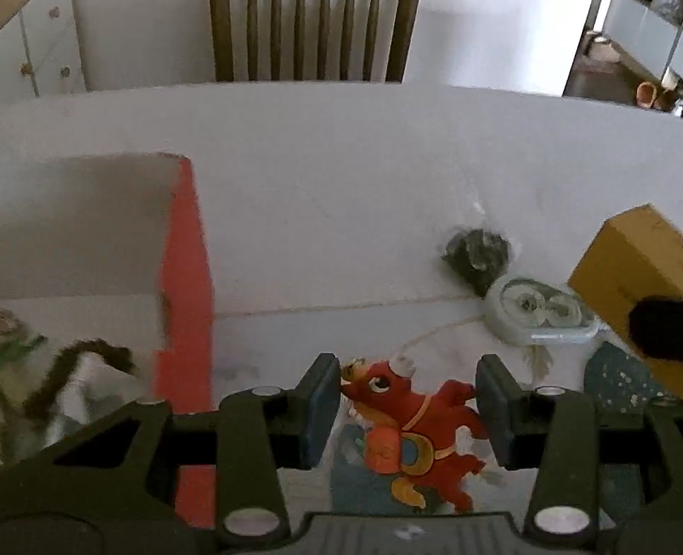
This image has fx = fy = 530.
Q: What depth does the camera see the spot at (432, 121) at (inches)? Just the number.
A: 19
Q: Distance of the spot at (352, 489) from the lens (inches)? Just the number.
A: 10
Q: What's the z-distance of the spot at (378, 157) from the camera (inches)? Just the number.
A: 18
Q: Camera-to-spot at (221, 430) range (inches)? Just the number.
A: 4
Q: What is the depth value of the spot at (458, 76) (inches)? Just the number.
A: 49
Q: Which is closer to the camera if you compare the spot at (613, 94) and the spot at (95, 379)?
A: spot at (95, 379)
Q: What's the 3D distance the spot at (613, 94) to the spot at (221, 430) (inches)? Just the number.
A: 108
